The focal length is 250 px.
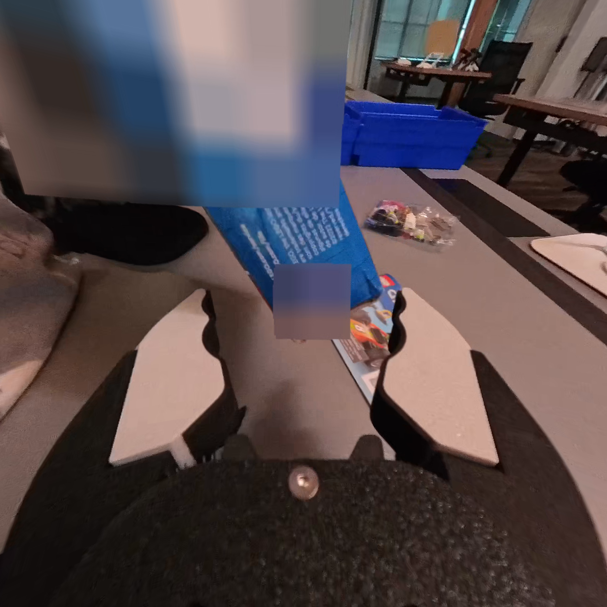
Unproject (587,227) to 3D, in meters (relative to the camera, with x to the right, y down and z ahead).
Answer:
(1.928, -0.518, 1.727)

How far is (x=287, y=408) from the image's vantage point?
200 mm

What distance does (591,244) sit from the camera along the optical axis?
406mm

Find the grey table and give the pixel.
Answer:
[476,345]

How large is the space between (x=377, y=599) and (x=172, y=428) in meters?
0.051

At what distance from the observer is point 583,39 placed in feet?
10.550

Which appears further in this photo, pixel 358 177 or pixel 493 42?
pixel 493 42

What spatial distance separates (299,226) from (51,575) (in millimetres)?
102

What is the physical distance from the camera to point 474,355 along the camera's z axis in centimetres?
8.4

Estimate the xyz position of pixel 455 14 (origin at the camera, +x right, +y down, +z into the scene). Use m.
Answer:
(2.638, -5.025, 4.431)

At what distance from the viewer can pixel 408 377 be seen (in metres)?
0.076

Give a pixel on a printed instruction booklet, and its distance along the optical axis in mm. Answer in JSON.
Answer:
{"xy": [368, 331], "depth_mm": 258}

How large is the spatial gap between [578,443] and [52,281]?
0.461 m

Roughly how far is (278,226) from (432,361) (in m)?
0.071

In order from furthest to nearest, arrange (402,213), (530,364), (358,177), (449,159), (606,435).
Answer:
(449,159) → (358,177) → (402,213) → (530,364) → (606,435)

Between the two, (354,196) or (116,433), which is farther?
(354,196)

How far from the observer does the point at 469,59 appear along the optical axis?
2.654m

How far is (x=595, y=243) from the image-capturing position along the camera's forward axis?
0.409 metres

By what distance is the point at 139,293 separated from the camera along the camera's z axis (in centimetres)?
28.1
